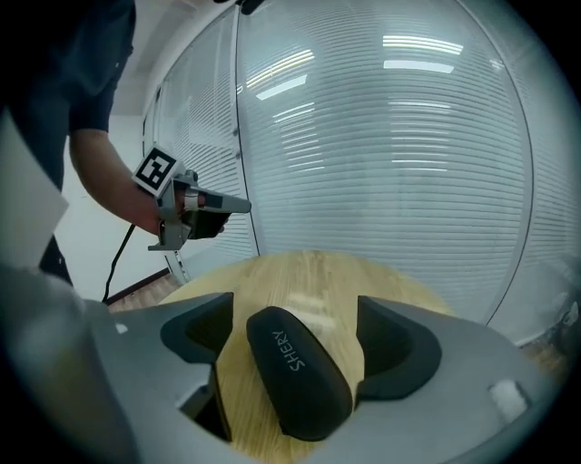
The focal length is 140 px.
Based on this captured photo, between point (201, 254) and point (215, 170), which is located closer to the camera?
point (215, 170)

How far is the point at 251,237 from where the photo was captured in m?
0.626

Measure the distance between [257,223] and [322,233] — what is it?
289 millimetres

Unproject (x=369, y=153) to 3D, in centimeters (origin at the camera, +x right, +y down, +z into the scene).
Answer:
(21.6, -21.5, 32.1)

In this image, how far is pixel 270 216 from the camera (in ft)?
1.781

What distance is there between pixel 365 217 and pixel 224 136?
2.274 feet

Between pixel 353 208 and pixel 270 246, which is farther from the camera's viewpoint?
pixel 270 246

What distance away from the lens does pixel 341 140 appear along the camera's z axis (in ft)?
1.126

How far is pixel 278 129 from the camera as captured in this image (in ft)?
1.369

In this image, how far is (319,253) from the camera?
0.480 metres

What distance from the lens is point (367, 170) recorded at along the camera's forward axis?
0.339 m

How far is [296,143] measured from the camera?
40.8cm

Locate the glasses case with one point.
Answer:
(294, 371)

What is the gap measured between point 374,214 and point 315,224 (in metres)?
0.190

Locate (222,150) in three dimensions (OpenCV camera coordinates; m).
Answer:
(-0.330, -0.387, 0.567)

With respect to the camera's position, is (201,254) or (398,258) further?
(201,254)

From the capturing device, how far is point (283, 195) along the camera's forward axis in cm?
48.8

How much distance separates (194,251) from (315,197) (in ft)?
3.639
